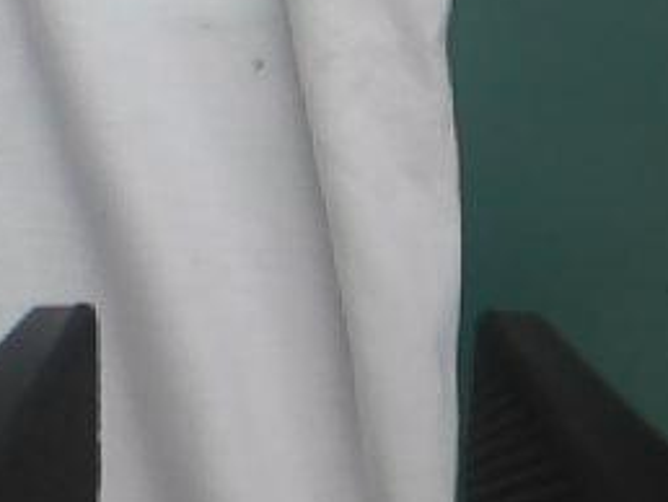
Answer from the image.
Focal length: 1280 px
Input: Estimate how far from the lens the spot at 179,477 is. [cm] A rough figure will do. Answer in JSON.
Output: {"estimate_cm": 30}
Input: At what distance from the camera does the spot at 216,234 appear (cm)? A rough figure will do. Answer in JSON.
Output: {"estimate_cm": 30}
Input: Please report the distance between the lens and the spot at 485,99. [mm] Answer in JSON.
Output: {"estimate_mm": 306}
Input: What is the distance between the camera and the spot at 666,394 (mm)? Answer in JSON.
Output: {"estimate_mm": 306}
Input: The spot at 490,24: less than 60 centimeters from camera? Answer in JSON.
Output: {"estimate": true}
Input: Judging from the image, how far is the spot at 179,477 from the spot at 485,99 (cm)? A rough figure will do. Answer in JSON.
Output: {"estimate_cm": 11}
